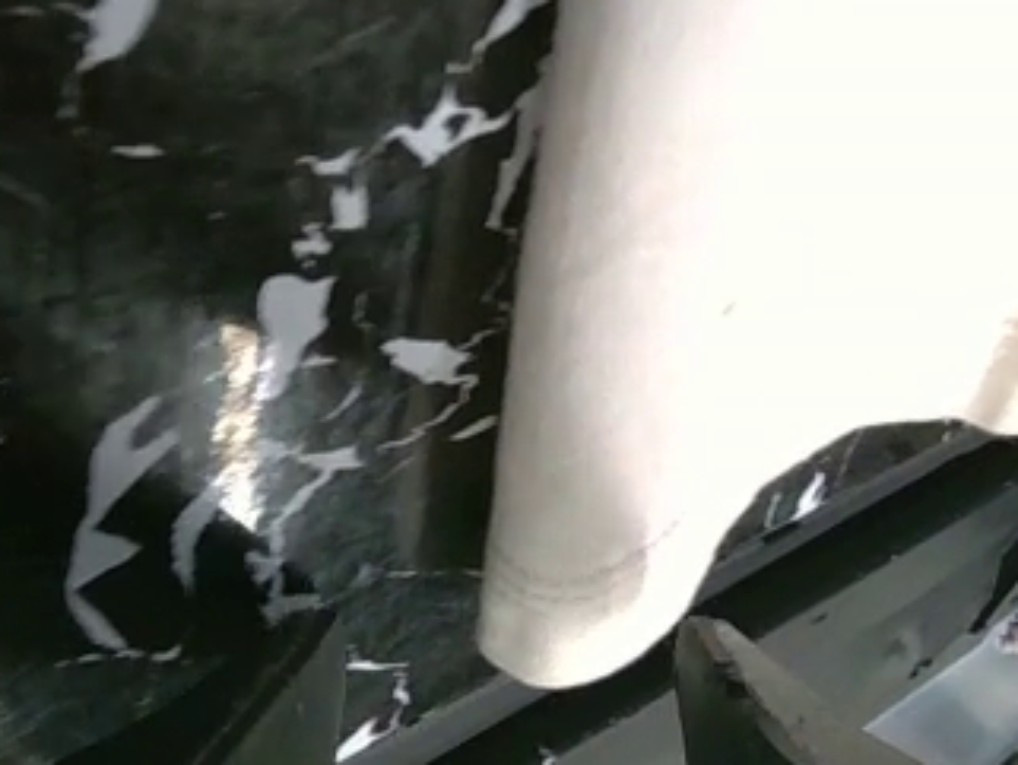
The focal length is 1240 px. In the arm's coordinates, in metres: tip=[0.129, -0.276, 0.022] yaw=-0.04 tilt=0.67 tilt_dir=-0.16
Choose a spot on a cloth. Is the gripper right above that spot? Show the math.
Cloth: pixel (972, 20)
Spot straight below the gripper: (458, 597)
Offset right in the picture ≈ 0.065 m
Offset up in the picture ≈ 0.058 m
Picture right, in the arm's axes = (cos(yaw), sin(yaw)) = (cos(-0.04), sin(-0.04)) = (0.999, -0.040)
Picture up, in the arm's axes = (-sin(yaw), cos(yaw)) = (0.040, 0.999)
Move = offset right × picture right + offset up × picture up = 0.065 × (0.999, -0.040) + 0.058 × (0.040, 0.999) = (0.067, 0.055) m
New position = tip + move = (0.129, -0.276) + (0.067, 0.055) = (0.196, -0.221) m
Length of the move = √(0.067² + 0.055²) = 0.087 m
Lined up (within 0.02 m)? 0.087 ≥ 0.02, so no
